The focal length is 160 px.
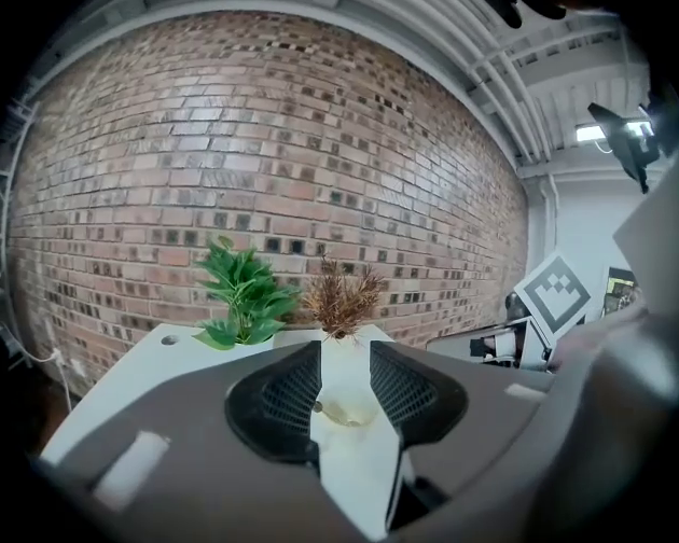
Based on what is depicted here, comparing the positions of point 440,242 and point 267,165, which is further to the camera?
point 440,242

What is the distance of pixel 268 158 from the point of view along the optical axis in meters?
0.423

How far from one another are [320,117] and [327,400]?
82.8 cm

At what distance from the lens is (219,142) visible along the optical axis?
35.4 cm

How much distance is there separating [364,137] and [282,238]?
50.2cm

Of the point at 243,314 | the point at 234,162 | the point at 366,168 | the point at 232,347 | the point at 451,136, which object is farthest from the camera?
the point at 451,136

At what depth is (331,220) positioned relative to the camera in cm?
53.1

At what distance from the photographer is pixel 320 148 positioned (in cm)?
47.2

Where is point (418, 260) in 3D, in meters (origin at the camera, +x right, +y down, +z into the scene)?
(0.365, -0.051, 0.703)

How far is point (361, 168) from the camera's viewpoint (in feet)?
1.758

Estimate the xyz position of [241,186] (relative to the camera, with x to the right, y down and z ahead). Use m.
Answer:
(-0.293, -0.252, 0.413)

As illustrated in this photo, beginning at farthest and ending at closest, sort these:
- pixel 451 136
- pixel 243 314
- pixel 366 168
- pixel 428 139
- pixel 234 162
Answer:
pixel 451 136 > pixel 428 139 > pixel 366 168 > pixel 234 162 > pixel 243 314

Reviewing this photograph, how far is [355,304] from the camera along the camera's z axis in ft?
1.168

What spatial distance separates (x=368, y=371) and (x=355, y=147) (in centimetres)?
73.2

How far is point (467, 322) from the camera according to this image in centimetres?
100.8

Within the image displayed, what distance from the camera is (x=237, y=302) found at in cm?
29.9

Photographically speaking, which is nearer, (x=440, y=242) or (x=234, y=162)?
(x=234, y=162)

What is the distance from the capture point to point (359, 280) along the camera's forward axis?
0.607m

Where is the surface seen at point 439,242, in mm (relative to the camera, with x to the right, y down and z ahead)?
(507, -144, 742)

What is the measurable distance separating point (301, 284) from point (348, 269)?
0.176 m

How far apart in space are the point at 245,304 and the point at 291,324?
0.263m

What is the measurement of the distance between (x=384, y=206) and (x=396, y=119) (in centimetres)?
45.3
